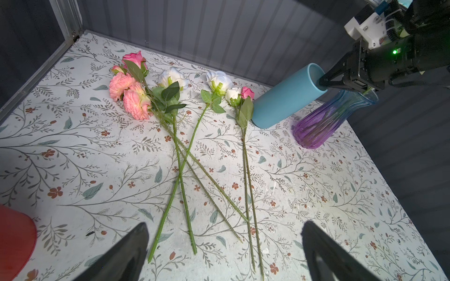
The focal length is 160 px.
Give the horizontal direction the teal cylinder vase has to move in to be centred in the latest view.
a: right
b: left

b

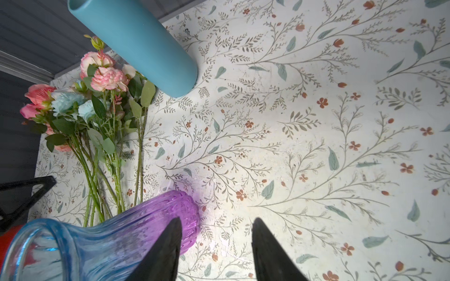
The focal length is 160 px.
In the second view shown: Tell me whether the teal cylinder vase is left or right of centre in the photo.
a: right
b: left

b

